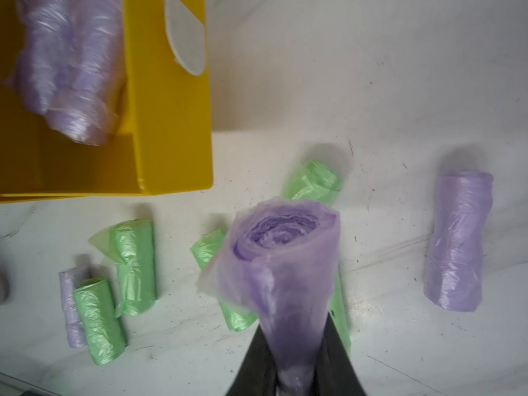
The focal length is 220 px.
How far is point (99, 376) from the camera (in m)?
0.343
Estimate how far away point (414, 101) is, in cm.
20.4
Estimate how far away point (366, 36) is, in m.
0.210
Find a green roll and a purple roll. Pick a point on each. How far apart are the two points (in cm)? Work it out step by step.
Green roll: at (91, 296), depth ≈ 30.2 cm
Purple roll: at (463, 188), depth ≈ 17.1 cm
Gap in the image plane ≈ 42.9 cm
Depth gap = 30.2 − 17.1 = 13.1 cm
Straight-line distance = √(gap in the image plane² + depth gap²) = √(42.9² + 13.1²) = 44.9 cm
